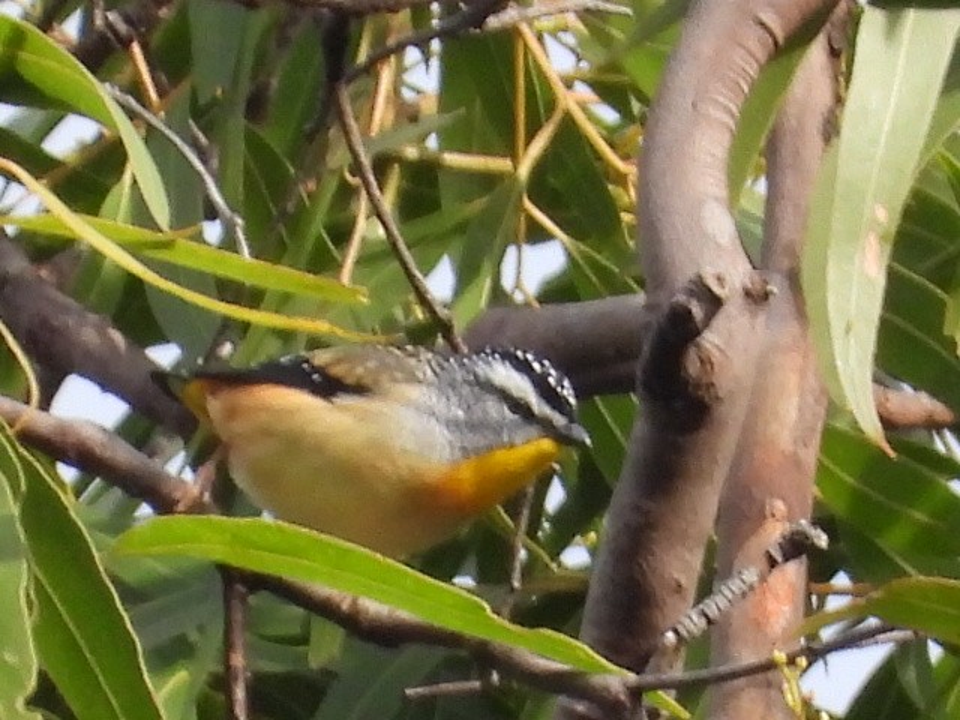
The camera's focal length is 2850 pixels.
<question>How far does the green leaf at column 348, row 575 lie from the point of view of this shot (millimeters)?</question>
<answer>That's 462 millimeters.</answer>
